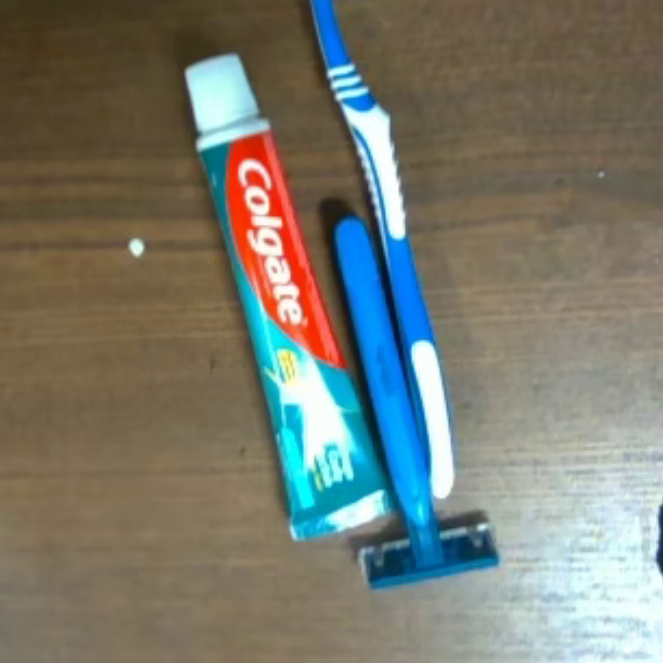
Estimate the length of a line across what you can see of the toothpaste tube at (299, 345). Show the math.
Actual span ≈ 14.3 cm
Opposite edges: (228, 54), (344, 527)
Span in pixels = √((344 - 228)² + (527 - 54)²) = 487 px
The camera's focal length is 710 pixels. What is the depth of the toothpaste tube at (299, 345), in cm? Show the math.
Depth = focal length · actual span / span in pixels = 710 · 14.3 / 487 = 20.8 cm
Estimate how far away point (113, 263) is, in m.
0.221
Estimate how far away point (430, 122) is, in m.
0.208
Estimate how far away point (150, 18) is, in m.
0.211
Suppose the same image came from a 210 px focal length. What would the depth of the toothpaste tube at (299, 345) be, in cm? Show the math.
Depth = focal length · actual span / span in pixels = 210 · 14.3 / 487 = 6.2 cm
